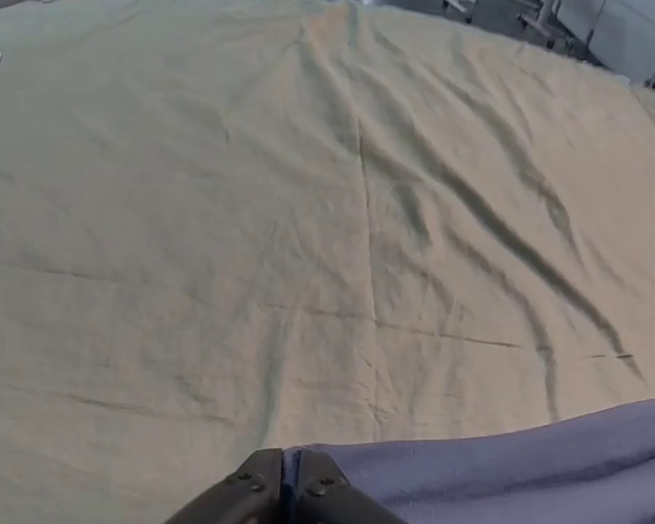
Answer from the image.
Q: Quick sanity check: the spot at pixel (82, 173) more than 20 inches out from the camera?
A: no
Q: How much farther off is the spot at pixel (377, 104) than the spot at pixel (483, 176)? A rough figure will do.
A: The gap is 2 inches.
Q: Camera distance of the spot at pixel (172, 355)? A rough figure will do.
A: 9 inches.
